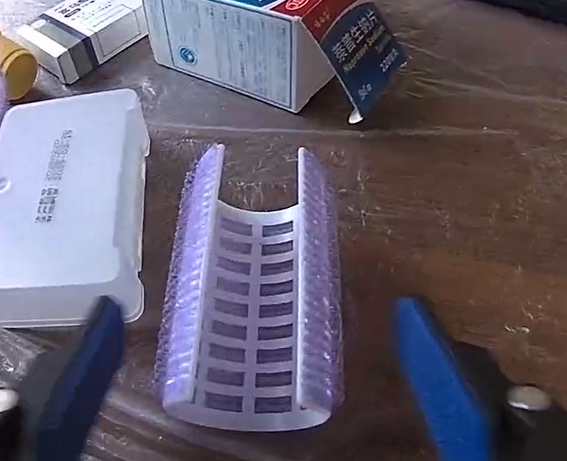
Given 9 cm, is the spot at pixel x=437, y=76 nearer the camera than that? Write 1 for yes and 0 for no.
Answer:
0
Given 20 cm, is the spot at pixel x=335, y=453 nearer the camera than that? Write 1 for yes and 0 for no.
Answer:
1
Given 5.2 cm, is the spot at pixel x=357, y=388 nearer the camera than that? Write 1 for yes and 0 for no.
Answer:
0
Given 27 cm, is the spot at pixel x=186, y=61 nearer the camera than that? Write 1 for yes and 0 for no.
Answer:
1
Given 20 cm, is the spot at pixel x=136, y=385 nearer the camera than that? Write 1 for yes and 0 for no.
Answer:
1
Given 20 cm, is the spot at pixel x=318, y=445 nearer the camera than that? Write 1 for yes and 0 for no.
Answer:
1
